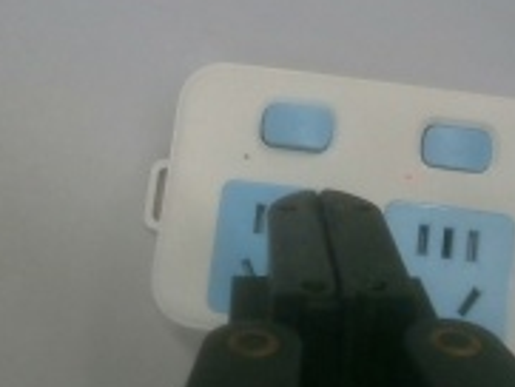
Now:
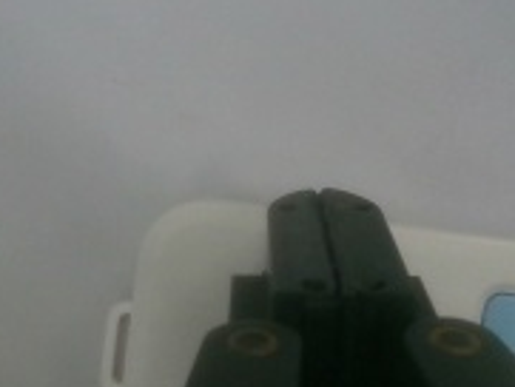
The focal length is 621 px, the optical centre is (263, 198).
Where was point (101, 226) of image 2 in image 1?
[145, 109]
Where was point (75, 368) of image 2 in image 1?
[122, 215]
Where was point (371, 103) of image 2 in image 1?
[346, 22]
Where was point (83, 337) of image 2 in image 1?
[130, 191]
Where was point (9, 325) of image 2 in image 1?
[74, 182]
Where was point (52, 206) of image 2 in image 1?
[110, 94]
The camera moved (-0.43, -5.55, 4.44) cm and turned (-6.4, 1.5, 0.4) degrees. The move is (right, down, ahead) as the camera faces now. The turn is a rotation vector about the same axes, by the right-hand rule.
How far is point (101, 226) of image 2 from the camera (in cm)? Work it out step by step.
Match in image 1: (145, 109)
Lens distortion: small
With the camera's turn undone = (145, 109) rotated by (6.4, -1.5, -0.4) degrees = (124, 37)
Shift in y = 37 - 226 = -189 px
Pixels from centre = 37 - 198 = -161 px
Depth = (focal length × move down - pixels from centre × move ahead) / shift = (621 × (-5.55) - (-161) × 4.44) / (-189) = (-3446.55 - (-714.84)) / (-189) = -2731.71 / (-189) = 14.5 cm
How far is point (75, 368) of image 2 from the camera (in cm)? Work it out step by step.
Match in image 1: (122, 215)
Lens distortion: small
With the camera's turn undone = (122, 215) rotated by (6.4, -1.5, -0.4) degrees = (104, 146)
Shift in y = 146 - 368 = -222 px
Pixels from centre = 146 - 198 = -52 px
Depth = (focal length × move down - pixels from centre × move ahead) / shift = (621 × (-5.55) - (-52) × 4.44) / (-222) = (-3446.55 - (-230.88)) / (-222) = -3215.67 / (-222) = 14.5 cm
